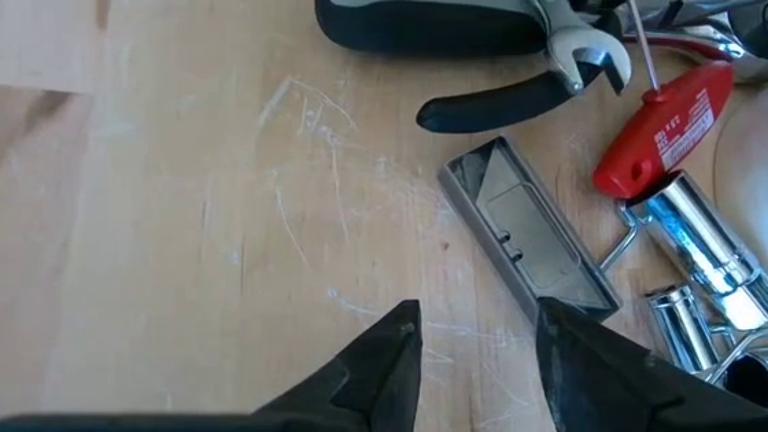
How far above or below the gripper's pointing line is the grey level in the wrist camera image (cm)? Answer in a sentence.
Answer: Move 1.3cm up.
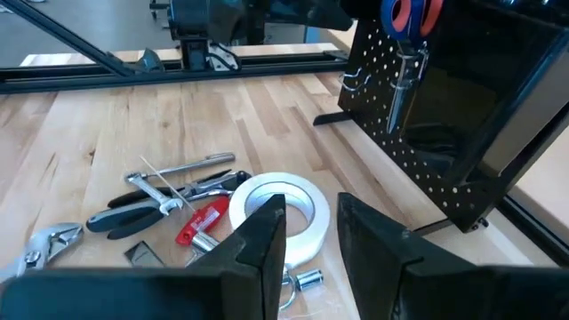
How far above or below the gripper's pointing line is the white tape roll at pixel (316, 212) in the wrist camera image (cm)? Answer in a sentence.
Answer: Move 10.9cm down.
